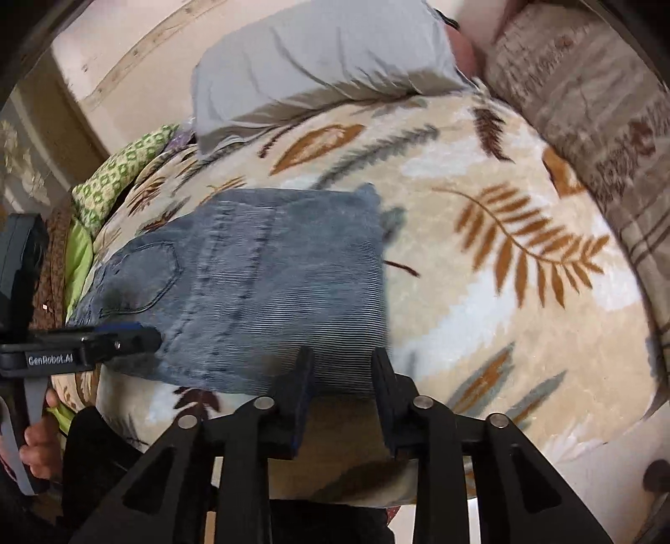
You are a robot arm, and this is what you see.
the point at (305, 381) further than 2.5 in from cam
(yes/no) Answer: yes
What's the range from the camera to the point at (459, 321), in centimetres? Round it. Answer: 15 cm
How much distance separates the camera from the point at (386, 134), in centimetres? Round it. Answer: 33 cm
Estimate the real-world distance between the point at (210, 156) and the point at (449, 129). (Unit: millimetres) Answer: 482 mm
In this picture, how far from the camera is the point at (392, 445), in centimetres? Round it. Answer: 7 cm
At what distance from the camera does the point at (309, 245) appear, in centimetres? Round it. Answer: 20 cm
